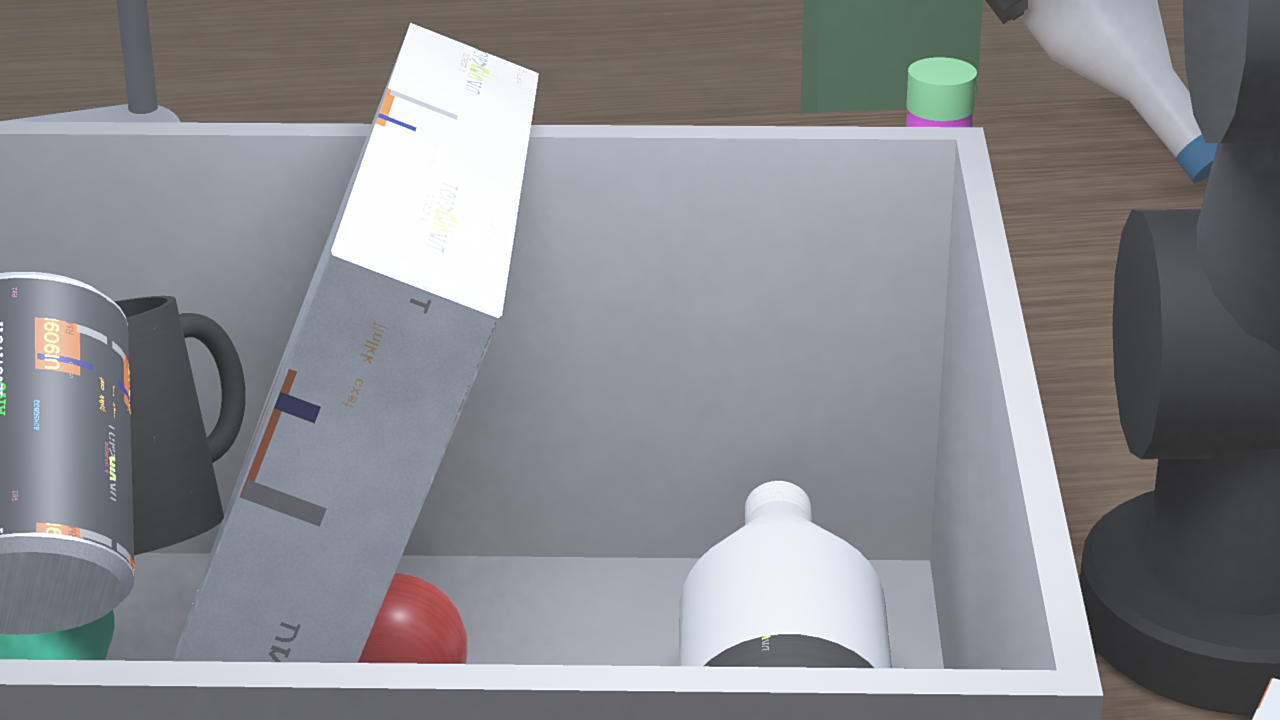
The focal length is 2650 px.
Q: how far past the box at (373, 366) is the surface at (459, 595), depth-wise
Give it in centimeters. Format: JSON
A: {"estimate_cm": 35.5}
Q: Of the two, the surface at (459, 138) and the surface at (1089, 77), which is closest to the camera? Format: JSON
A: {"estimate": "surface at (459, 138)"}
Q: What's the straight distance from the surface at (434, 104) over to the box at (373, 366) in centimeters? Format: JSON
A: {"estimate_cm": 19.9}
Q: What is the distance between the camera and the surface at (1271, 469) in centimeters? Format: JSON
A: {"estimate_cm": 110.7}
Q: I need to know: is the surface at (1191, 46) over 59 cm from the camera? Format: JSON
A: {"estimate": true}
